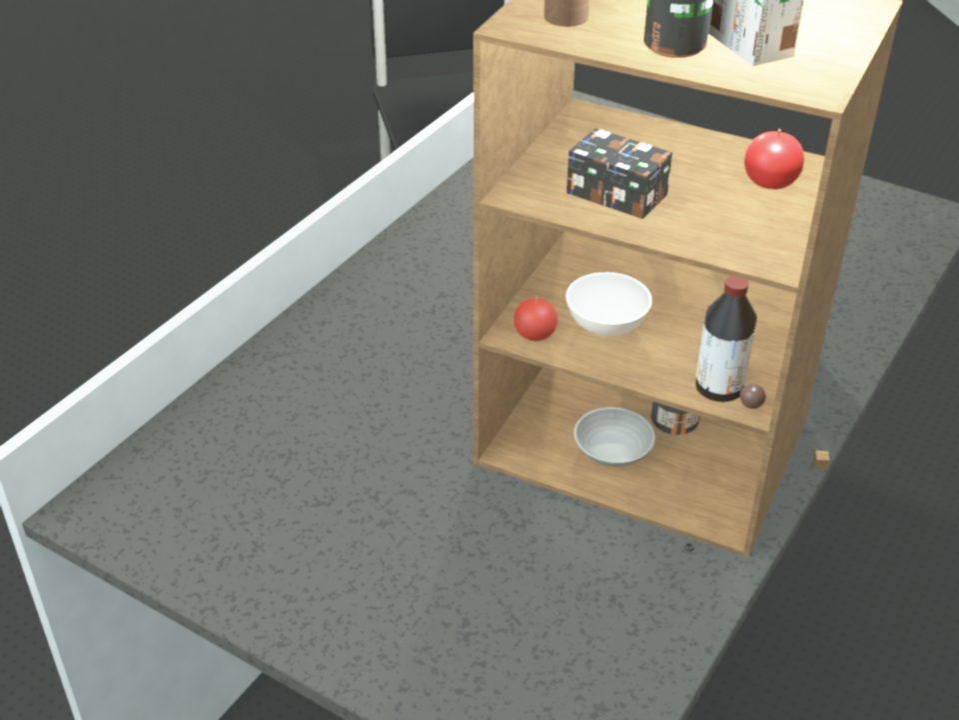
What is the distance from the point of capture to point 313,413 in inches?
79.90

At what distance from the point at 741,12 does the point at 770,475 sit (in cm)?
65.6

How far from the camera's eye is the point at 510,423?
6.563 feet

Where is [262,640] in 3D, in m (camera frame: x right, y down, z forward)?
(-0.291, 0.375, 1.683)

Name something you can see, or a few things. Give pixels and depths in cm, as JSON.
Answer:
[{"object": "bowl", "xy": [608, 303], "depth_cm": 184.2}, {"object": "ball", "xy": [752, 396], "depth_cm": 165.7}]

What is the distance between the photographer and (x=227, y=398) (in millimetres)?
2057

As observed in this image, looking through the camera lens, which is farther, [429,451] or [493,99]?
[429,451]

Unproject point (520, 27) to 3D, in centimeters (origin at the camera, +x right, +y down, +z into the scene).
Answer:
(5.0, -39.7, 150.1)

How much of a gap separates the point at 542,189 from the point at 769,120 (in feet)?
9.879

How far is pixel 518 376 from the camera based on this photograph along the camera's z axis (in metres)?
2.001

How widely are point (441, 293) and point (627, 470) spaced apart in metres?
0.548

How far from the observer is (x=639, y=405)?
6.675 feet

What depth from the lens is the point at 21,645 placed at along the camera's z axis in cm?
269.0

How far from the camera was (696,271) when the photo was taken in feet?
6.298

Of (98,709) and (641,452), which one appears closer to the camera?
(641,452)

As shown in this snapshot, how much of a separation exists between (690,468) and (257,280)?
79.3cm

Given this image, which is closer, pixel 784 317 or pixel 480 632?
pixel 480 632

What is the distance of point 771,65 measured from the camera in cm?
142.7
